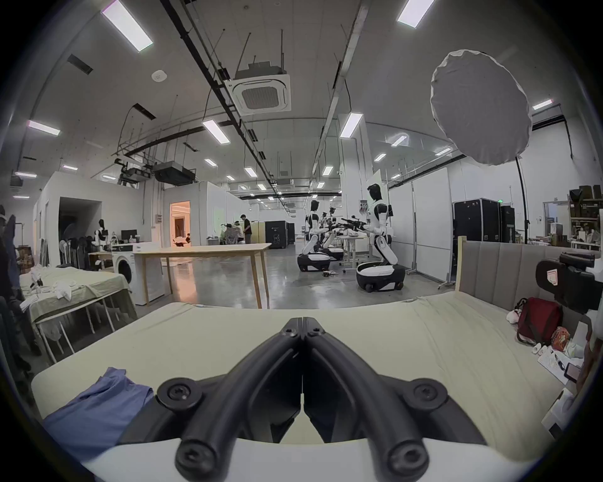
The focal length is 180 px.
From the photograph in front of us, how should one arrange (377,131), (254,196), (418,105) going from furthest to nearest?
1. (254,196)
2. (377,131)
3. (418,105)

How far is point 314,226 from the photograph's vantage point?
3.731 meters

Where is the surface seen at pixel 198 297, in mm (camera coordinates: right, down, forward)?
(-1606, 860, 2387)

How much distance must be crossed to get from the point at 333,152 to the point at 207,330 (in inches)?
310.34

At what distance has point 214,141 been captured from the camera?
20.374 ft

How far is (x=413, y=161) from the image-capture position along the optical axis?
24.774 ft

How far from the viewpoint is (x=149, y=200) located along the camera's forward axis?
5.381 meters

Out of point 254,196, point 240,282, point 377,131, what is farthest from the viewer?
point 254,196

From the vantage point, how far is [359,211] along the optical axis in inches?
221.14

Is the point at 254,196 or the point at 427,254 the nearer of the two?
the point at 427,254

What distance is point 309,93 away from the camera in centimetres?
417.7

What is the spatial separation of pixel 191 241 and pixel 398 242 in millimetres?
7144

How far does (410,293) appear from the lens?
209.7 cm

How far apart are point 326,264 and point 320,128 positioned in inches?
219.02

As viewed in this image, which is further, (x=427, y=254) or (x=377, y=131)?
(x=377, y=131)

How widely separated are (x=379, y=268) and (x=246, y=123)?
6.674 m

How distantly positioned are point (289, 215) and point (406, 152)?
21.717 feet

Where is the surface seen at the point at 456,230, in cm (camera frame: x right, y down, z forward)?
(362.1, -26.1, 313.7)

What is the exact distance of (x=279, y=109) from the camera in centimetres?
277.9

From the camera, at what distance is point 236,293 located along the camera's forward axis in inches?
103.52

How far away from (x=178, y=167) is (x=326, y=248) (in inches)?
230.32

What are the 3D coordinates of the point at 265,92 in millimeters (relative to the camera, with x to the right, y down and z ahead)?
(-601, -2489, 2257)

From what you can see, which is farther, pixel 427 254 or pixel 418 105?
pixel 418 105
